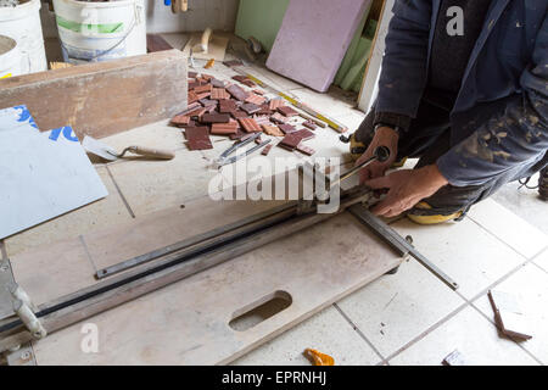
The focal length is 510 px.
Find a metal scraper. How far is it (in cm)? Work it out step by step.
Pixel: (115, 155)
Endpoints: (82, 145), (174, 156)
Span in the image = √((174 − 82)² + (156 − 145)²) = 93 px
True span ≈ 25.1 cm
Distance = focal length × true span ÷ span in the image = 510 × 25.1 ÷ 93 = 137.6 cm
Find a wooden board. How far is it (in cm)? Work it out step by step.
Pixel: (205, 293)
Endpoints: (37, 300), (398, 260)
Span in the image = √((398 − 37)² + (300 − 260)²) = 363 px
True span ≈ 69.7 cm
Distance = focal length × true span ÷ span in the image = 510 × 69.7 ÷ 363 = 97.9 cm
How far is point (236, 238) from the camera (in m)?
1.055
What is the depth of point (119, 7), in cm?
157.2
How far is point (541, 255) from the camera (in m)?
1.293
